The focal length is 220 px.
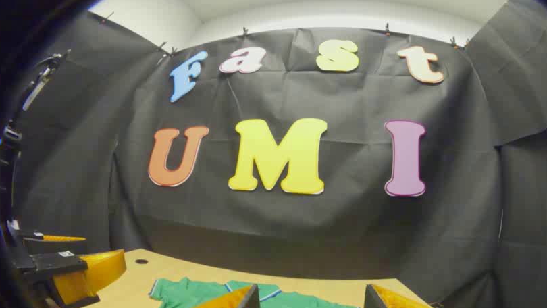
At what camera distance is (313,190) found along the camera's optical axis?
2.329ft

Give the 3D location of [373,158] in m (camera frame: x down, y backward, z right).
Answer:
(0.008, -0.683, 0.339)

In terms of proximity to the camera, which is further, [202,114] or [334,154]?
[202,114]

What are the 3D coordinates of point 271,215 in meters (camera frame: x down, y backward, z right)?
(0.235, -0.715, -0.012)

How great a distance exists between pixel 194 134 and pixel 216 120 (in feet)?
0.389

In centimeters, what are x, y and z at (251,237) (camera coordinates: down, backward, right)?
(32.6, -70.8, -8.7)

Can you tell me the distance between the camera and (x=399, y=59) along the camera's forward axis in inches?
32.50

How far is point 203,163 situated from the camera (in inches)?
33.69

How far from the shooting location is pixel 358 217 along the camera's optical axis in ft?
2.110

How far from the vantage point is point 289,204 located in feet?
2.346

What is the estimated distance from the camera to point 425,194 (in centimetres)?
59.3

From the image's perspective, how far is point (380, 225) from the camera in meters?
0.621

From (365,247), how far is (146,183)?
0.989 meters

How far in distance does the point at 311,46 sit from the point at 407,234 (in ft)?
3.466

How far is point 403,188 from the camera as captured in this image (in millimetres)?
606

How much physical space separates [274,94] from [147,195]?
0.755 metres

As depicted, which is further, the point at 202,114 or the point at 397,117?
the point at 202,114

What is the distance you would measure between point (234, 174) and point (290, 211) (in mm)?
262

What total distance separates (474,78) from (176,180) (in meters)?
1.474

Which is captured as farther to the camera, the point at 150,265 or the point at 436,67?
the point at 436,67

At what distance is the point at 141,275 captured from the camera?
53.9 cm
